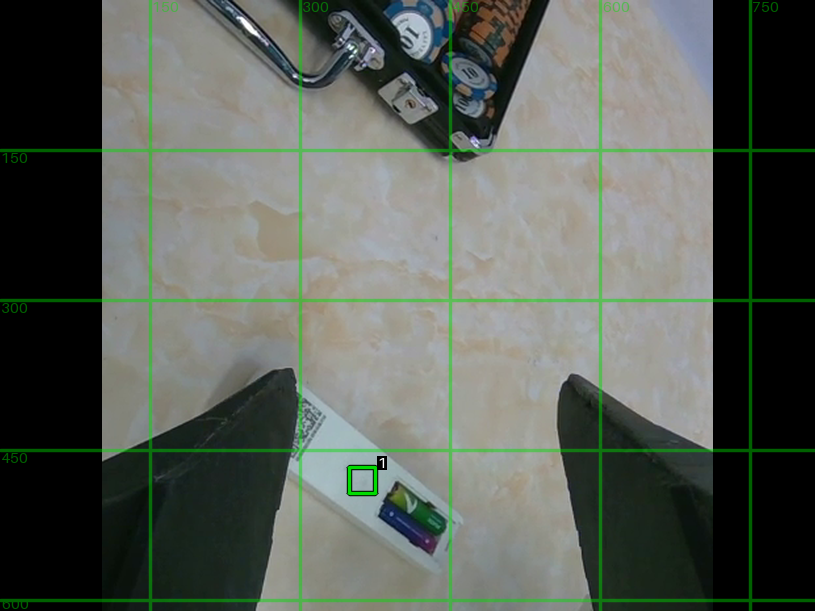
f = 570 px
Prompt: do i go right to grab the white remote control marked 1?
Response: Nope.

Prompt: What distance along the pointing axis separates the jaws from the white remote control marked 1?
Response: Approximately 1.5 inches.

